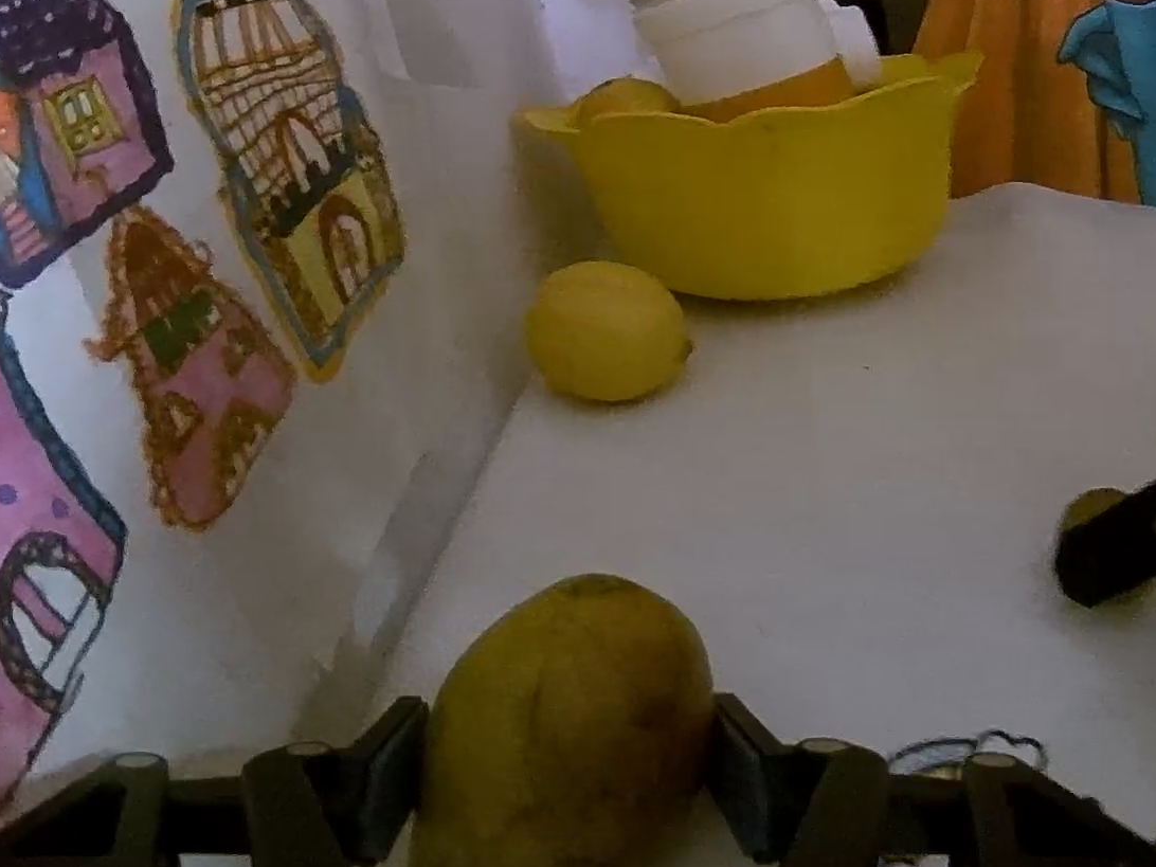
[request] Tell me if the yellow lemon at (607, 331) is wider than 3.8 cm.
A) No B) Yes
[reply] B) Yes
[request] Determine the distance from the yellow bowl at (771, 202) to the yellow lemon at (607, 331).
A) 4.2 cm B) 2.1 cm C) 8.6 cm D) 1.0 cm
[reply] C) 8.6 cm
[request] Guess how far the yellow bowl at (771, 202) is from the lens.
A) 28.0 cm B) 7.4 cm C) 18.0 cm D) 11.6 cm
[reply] A) 28.0 cm
